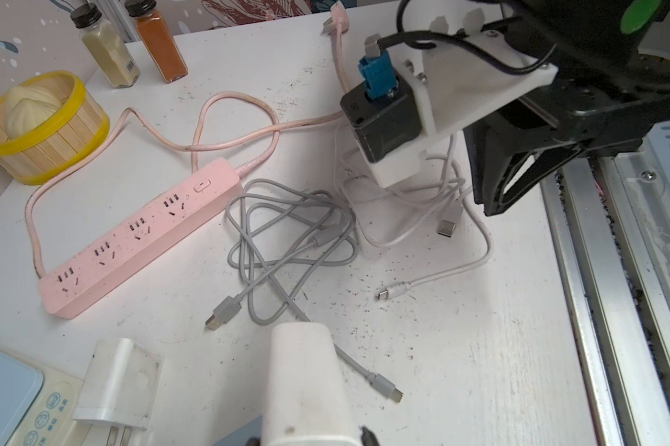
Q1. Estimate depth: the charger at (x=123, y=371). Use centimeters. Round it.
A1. 24 cm.

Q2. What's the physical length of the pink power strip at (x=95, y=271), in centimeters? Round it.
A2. 23 cm.

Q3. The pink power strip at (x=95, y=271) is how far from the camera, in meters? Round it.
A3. 0.33 m.

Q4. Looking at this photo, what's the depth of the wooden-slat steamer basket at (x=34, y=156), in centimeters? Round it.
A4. 44 cm.

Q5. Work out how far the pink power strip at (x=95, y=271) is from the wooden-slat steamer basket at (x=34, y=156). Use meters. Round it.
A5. 0.24 m.

